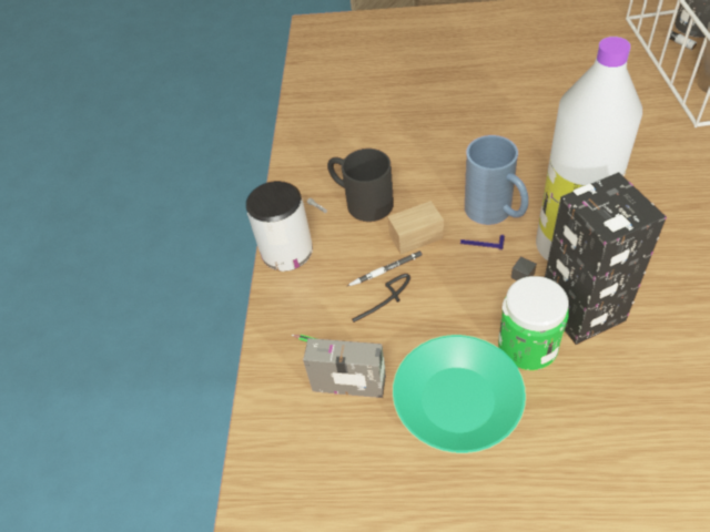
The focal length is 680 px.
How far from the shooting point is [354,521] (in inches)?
28.72

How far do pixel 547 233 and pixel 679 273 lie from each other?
17.9 cm

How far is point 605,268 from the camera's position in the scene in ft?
2.369

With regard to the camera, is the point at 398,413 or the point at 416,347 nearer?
the point at 398,413

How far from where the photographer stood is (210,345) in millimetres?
1630

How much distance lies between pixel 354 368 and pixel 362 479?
0.122 metres

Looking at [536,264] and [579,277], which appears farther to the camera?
[536,264]

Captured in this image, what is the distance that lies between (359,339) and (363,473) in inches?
6.92

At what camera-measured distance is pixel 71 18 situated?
2.623 meters

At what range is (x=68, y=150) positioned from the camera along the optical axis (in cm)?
213.3

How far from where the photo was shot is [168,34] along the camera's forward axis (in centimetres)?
248.7

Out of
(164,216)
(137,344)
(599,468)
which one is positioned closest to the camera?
(599,468)

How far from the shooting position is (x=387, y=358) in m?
0.849

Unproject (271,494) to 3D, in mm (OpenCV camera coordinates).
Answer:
(-93, 254, 756)

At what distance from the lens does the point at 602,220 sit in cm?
70.3

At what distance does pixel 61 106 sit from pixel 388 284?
179.2cm

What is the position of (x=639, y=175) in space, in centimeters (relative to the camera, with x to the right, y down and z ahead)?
(41.7, -13.2, 100.0)
